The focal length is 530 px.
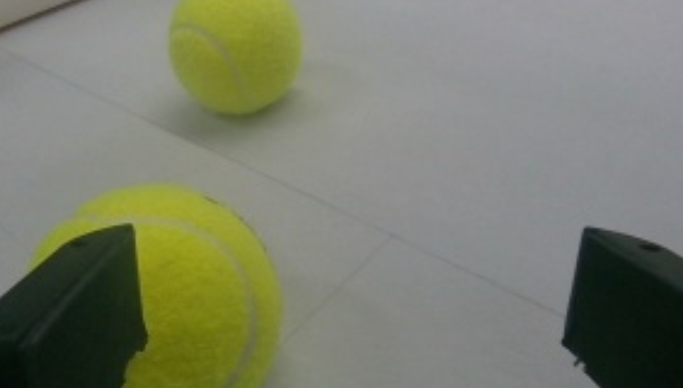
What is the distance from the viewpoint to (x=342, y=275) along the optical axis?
18.8 cm

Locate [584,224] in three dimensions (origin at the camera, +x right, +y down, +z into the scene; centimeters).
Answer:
(9.1, 1.2, 20.4)

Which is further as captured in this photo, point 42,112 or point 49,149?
point 42,112

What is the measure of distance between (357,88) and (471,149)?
0.259 feet

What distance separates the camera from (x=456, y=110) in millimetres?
270

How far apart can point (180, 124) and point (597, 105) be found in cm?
20.8

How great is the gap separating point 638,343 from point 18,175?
0.858 ft

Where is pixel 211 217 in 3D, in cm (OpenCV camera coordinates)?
(-3.2, 0.6, 12.7)

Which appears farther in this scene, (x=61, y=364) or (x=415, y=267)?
(x=415, y=267)

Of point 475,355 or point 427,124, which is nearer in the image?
point 475,355

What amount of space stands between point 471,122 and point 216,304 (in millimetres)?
177

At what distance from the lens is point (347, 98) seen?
28.4 cm

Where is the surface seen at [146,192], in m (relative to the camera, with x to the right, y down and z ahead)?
(-0.049, 0.000, 0.128)

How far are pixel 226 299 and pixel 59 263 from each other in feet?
0.169

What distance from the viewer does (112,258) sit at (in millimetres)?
79

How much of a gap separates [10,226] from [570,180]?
23.7cm

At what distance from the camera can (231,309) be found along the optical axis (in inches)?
4.86

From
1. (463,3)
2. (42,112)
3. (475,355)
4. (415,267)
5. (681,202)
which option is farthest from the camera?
(463,3)

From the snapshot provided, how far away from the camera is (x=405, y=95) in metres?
0.284

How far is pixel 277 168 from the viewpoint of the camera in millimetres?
239

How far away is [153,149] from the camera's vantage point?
25.7 cm

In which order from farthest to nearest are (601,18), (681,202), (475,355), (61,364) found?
(601,18) → (681,202) → (475,355) → (61,364)

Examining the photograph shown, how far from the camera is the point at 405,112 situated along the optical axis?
271 millimetres
